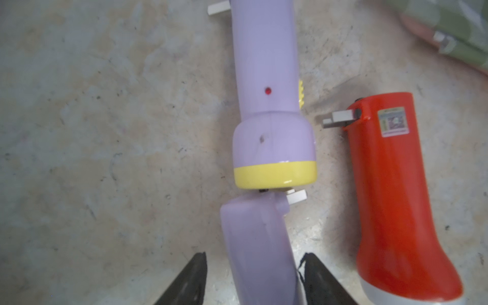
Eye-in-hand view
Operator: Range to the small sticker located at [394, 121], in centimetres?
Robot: 9.5
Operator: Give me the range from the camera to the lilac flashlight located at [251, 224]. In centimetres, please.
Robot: 8.4
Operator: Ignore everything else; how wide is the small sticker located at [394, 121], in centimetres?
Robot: 1.5
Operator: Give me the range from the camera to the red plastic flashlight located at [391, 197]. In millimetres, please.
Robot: 93
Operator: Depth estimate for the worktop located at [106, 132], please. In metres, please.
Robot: 0.107
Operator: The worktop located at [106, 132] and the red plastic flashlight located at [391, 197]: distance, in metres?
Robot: 0.172
